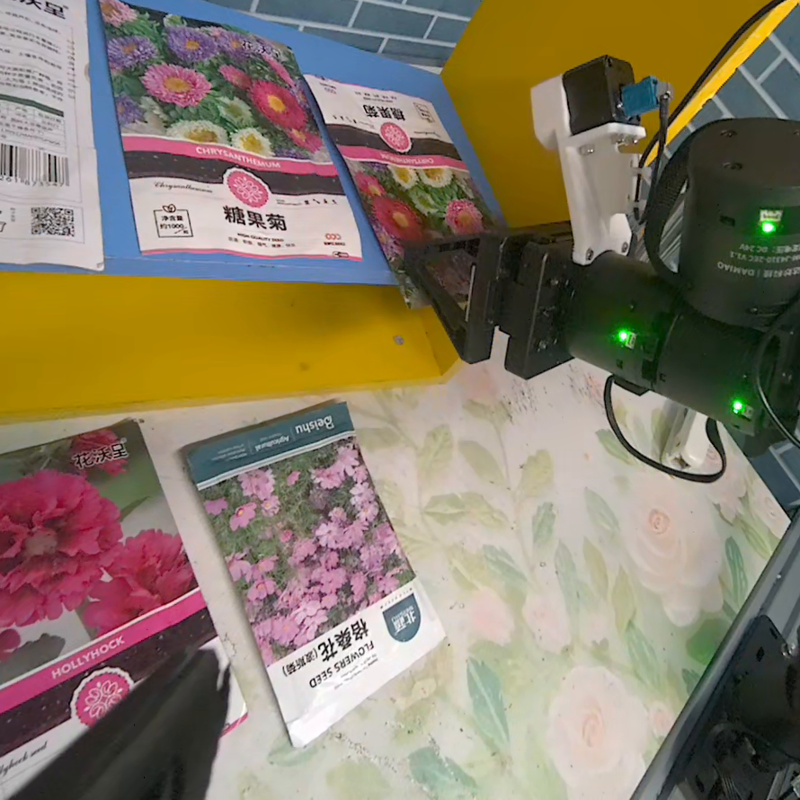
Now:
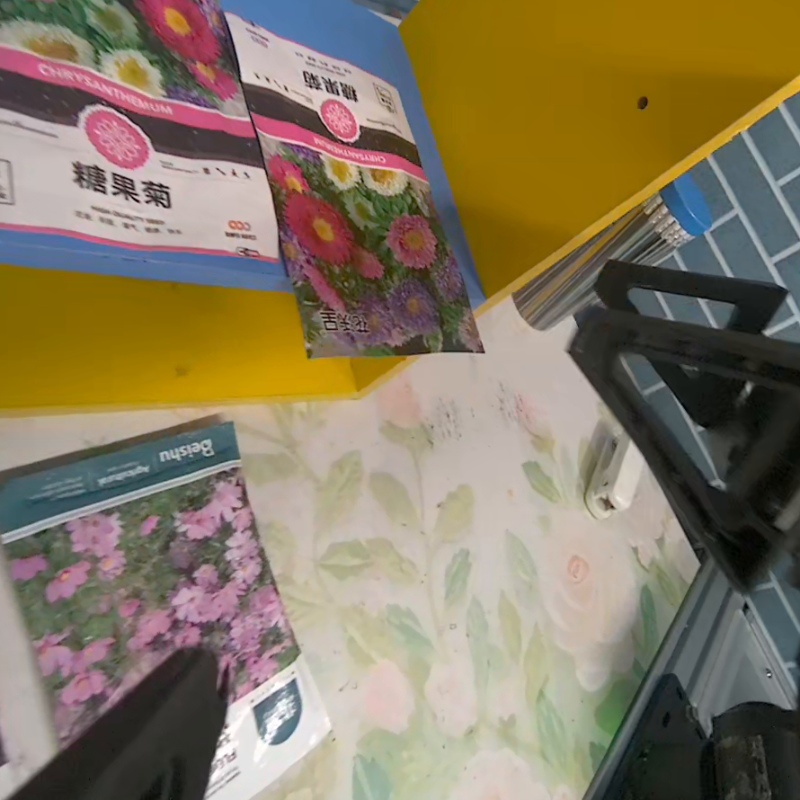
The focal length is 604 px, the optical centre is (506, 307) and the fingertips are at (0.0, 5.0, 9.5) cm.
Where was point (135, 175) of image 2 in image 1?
[261, 211]
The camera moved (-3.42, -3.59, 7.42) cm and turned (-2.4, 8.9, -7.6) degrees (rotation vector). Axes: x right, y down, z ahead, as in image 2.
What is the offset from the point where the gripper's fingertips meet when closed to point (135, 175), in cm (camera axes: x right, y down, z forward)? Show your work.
In image 1: (261, 211)
Lens distortion: small
Without the rotation = (261, 211) rotated by (2.4, -8.9, 7.6) degrees = (159, 135)
Parallax in y = 135 − 175 = -40 px
Pixels from centre = 135 − 307 = -172 px
Depth = (focal length × move down − pixels from centre × move ahead) / parallax = (604 × (-3.59) − (-172) × 7.42) / (-40) = (-2168.36 − (-1276.24)) / (-40) = -892.12 / (-40) = 22.3 cm
Right of the camera ≈ -13.7 cm
Down from the camera ≈ -4.6 cm
From the fingertips = (right, down, depth) − fingertips = (-13.7, -4.6, 22.3) − (0.0, 5.0, 9.5) = (-13.7, -9.6, 12.8) cm
Between the fingers? no
